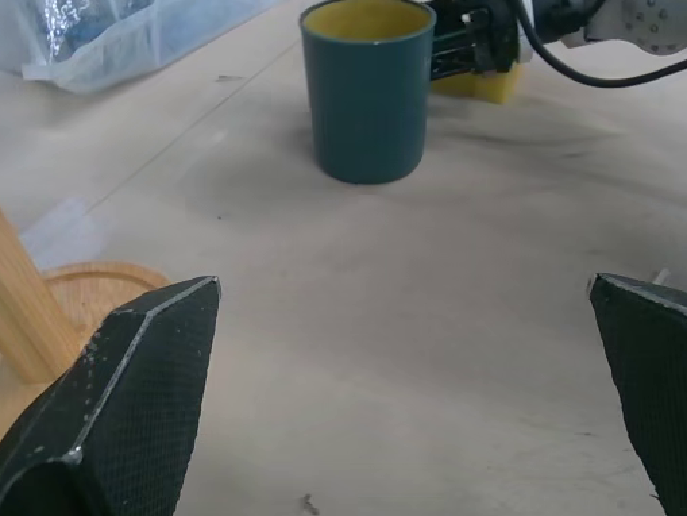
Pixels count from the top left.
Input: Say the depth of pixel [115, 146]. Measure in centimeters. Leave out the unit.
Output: 39.5
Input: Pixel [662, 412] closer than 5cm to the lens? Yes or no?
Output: No.
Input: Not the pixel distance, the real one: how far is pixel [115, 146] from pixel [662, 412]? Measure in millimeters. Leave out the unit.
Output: 399
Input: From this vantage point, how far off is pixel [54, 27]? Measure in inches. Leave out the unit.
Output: 16.1
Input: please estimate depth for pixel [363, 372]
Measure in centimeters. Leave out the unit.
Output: 23.7
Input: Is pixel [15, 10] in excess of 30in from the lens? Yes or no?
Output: No.
